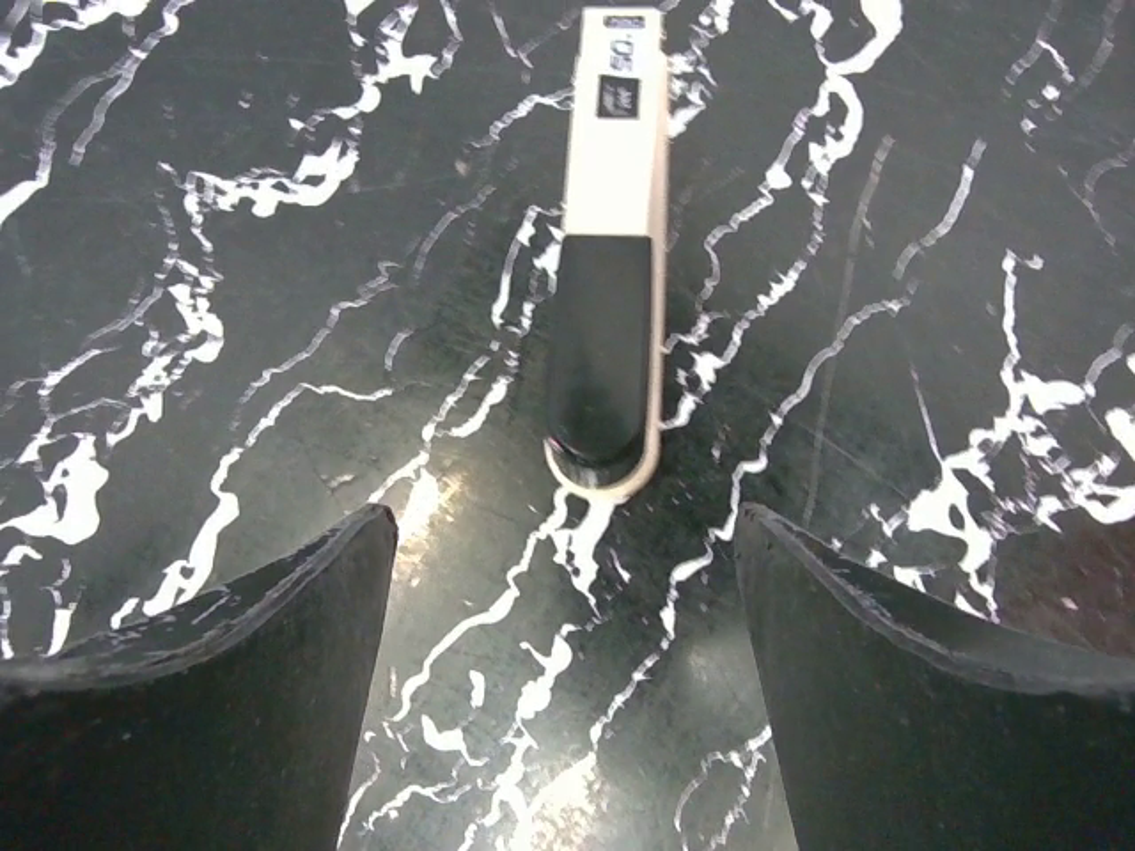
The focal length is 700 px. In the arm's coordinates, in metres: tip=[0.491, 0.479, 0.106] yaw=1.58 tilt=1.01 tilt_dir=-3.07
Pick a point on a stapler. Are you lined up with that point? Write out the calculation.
Stapler: pixel (609, 249)
Where the gripper would land if it went straight down: (597, 524)
Error right in the picture ≈ 0.008 m
Error up in the picture ≈ 0.076 m
Picture right, in the arm's axes = (cos(yaw), sin(yaw)) = (cos(1.58), sin(1.58)) = (-0.009, 1.000)
Picture up, in the arm's axes = (-sin(yaw), cos(yaw)) = (-1.000, -0.009)
Move = error right × picture right + error up × picture up = 0.008 × (-0.009, 1.000) + 0.076 × (-1.000, -0.009) = (-0.076, 0.007) m
New position = tip + move = (0.491, 0.479) + (-0.076, 0.007) = (0.415, 0.486) m
Distance to move = √((-0.076)² + 0.007²) = 0.076 m
Lined up (within 0.02 m)? 0.076 ≥ 0.02, so no
